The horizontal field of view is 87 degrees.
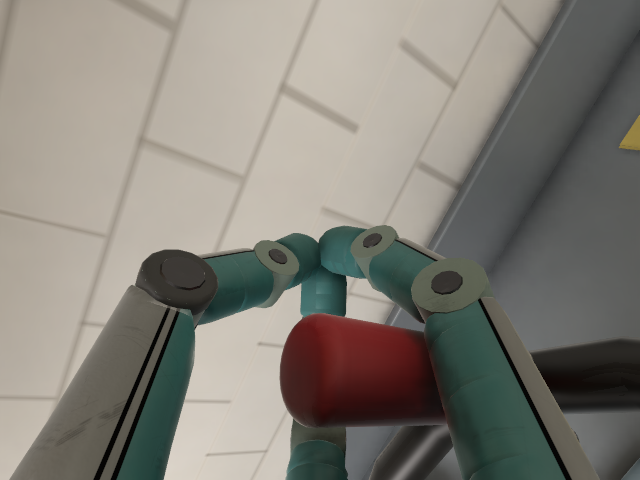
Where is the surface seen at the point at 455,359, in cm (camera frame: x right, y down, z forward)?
(2.6, 2.3, 6.4)

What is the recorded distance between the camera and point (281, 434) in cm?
40.5

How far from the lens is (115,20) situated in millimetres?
198

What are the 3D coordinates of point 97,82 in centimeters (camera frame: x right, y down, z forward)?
(-13.6, -9.7, 20.6)

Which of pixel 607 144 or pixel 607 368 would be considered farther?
pixel 607 144

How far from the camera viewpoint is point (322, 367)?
0.200ft

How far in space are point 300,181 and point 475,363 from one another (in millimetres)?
239

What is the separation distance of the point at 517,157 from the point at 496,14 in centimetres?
13.7

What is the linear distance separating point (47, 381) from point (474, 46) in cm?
45.5

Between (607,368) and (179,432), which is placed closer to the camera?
(607,368)

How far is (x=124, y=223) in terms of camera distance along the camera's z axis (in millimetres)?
244

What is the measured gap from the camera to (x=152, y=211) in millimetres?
248

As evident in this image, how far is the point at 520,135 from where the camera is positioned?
0.34 meters

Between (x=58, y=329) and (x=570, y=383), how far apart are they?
1.030 ft

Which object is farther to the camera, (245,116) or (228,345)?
(228,345)

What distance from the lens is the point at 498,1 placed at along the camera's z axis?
290mm

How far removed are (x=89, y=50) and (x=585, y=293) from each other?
45.1 centimetres

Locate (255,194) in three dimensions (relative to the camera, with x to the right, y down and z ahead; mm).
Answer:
(-52, -37, 273)

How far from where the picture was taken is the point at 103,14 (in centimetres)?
19.5

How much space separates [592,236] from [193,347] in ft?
1.33

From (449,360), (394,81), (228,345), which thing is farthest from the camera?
(228,345)

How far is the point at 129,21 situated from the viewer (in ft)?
0.66

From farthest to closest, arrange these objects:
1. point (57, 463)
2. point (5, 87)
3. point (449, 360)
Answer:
point (5, 87), point (449, 360), point (57, 463)
